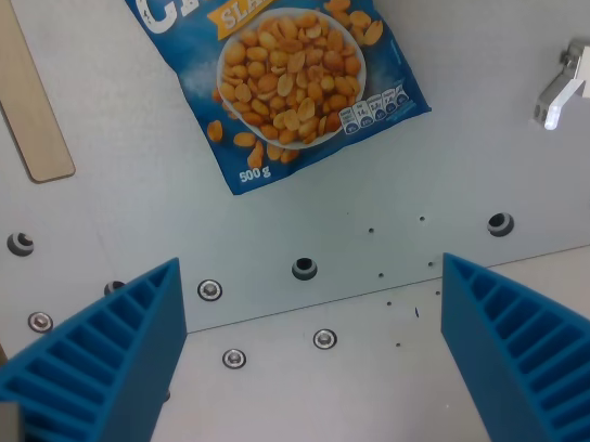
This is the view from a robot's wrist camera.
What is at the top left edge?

A flat wooden strip

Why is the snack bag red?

It isn't; it's blue

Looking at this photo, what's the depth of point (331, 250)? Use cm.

Its depth is about 38.0 cm.

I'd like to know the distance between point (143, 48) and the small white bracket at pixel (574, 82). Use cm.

About 21.6 cm, straight-line.

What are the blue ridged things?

Gripper fingers

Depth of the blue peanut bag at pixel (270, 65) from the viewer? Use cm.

Looks like 32.3 cm.

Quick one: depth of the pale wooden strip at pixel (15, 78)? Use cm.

Depth: 33.6 cm.

